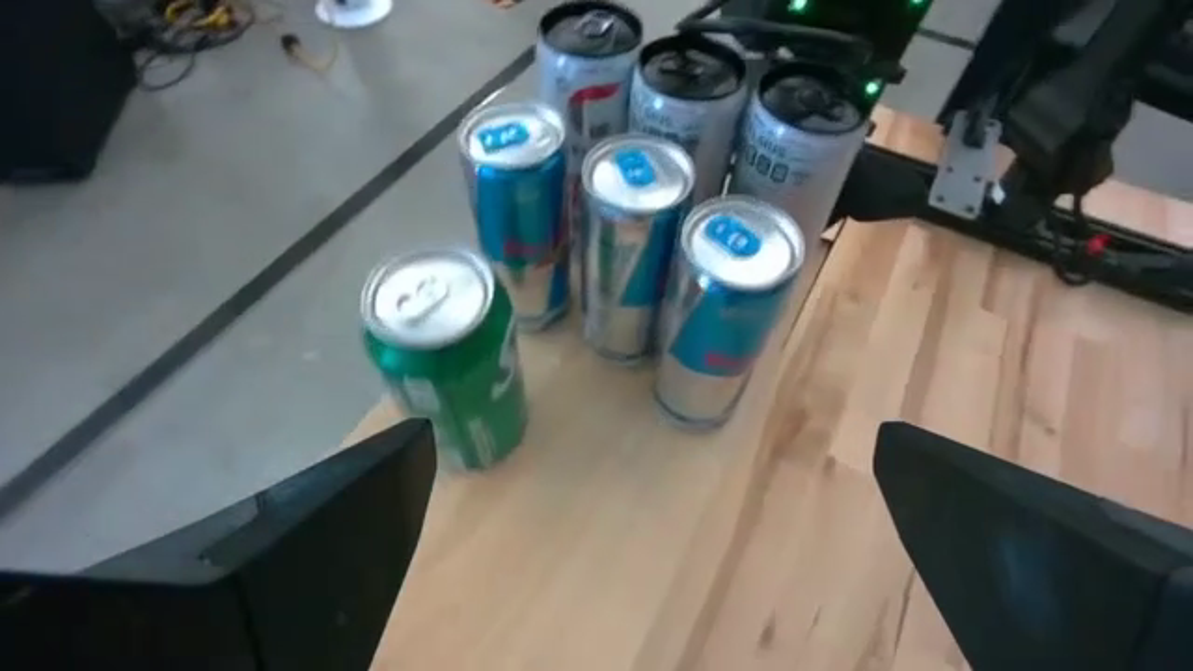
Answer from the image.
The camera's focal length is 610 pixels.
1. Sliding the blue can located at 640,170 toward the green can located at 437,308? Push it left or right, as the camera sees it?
left
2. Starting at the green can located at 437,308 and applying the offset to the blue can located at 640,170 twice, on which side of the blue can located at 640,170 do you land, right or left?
right
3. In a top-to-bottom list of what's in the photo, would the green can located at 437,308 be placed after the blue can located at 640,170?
yes
